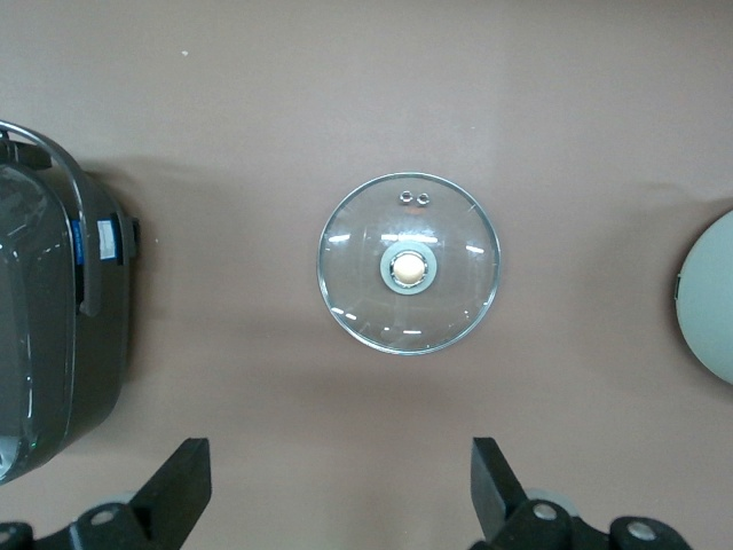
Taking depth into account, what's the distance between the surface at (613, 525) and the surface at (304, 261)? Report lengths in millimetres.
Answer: 518 mm.
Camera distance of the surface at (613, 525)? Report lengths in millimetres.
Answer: 102 mm.
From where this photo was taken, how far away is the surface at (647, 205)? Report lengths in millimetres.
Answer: 562 mm.
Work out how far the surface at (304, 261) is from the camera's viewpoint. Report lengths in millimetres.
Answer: 593 mm.
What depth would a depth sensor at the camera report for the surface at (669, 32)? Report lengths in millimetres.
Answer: 534 mm.
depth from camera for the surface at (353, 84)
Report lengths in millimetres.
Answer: 559 mm.
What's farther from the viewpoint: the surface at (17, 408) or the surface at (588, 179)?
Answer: The surface at (588, 179).
